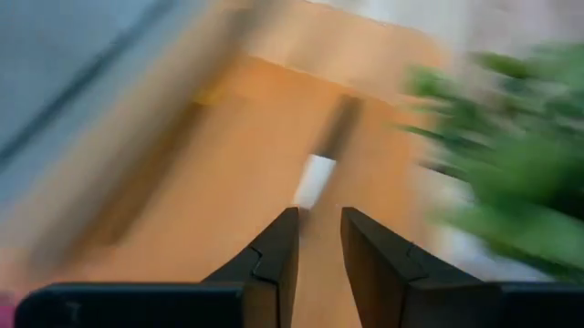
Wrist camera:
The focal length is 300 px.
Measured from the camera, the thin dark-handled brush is 24 centimetres away.
